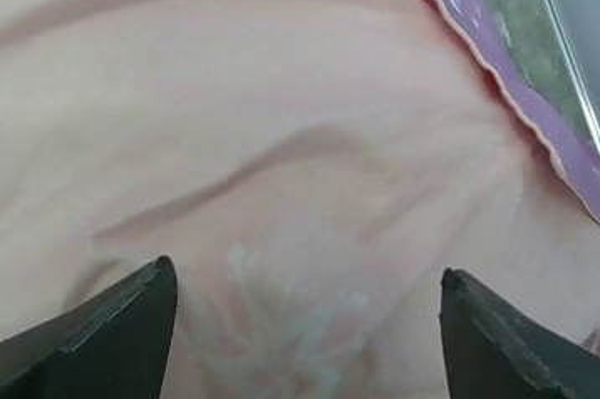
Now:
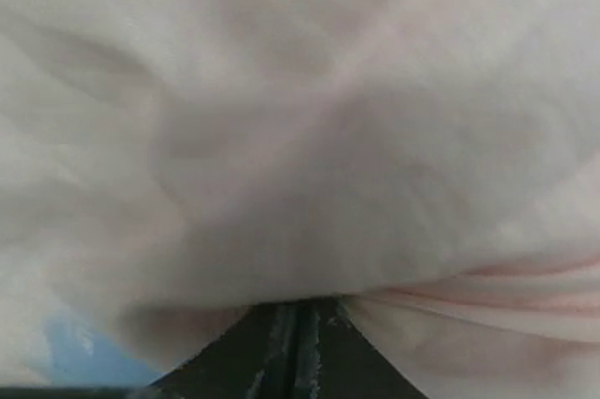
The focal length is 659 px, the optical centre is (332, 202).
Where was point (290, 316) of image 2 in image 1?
on the gripper
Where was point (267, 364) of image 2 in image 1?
on the gripper
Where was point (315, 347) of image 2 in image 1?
on the gripper
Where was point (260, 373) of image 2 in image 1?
on the gripper
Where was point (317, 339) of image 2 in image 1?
on the gripper
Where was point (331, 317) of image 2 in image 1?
on the gripper
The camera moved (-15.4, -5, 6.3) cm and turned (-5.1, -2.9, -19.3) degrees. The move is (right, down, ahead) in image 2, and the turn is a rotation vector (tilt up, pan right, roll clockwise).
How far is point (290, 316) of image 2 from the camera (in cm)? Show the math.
In image 1: it moves with the camera, so can't triangulate
Estimated depth ≈ 11.1 cm
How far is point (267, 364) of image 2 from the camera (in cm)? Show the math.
In image 1: it moves with the camera, so can't triangulate
Estimated depth ≈ 8.9 cm
